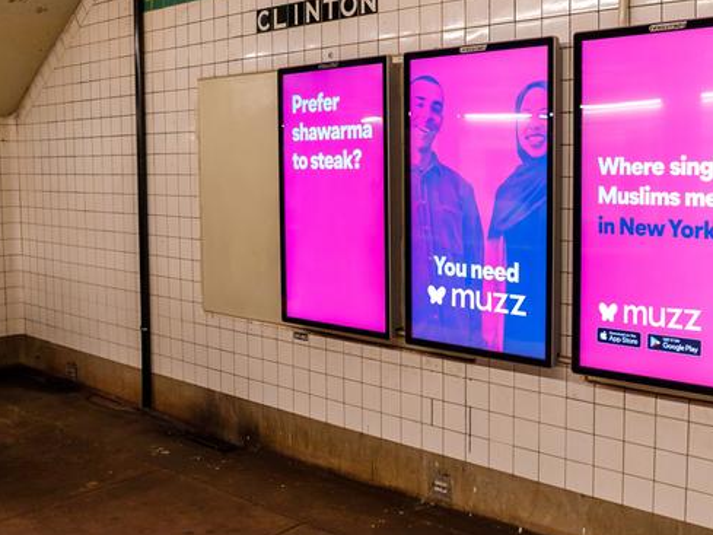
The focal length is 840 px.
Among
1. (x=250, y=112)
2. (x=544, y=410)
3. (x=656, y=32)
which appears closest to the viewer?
(x=656, y=32)

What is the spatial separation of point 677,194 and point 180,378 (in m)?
3.64

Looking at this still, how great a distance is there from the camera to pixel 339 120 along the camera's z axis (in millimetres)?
4260

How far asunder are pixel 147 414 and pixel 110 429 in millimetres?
349

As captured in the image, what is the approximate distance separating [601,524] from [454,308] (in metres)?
1.12

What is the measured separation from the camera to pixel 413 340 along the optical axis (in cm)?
411

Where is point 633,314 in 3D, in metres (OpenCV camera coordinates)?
(1.09, 0.18, 3.36)

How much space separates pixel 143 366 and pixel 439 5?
11.0ft

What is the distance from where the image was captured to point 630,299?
133 inches

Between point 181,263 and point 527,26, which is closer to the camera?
point 527,26

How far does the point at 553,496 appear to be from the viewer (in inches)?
153

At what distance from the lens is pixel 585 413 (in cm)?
372

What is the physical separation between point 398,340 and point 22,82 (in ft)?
13.8

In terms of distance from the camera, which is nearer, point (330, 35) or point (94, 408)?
point (330, 35)

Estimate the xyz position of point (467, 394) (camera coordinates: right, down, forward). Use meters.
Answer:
(0.54, 0.61, 4.13)

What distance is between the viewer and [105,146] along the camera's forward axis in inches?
240

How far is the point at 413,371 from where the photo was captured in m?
4.33

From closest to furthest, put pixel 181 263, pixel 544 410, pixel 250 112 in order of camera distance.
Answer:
pixel 544 410 < pixel 250 112 < pixel 181 263

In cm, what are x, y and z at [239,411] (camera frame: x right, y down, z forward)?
(-73, 90, 527)

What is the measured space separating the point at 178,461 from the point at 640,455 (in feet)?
8.79

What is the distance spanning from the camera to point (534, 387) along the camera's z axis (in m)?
3.88

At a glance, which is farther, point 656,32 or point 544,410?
point 544,410

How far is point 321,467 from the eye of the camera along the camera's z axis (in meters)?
4.83
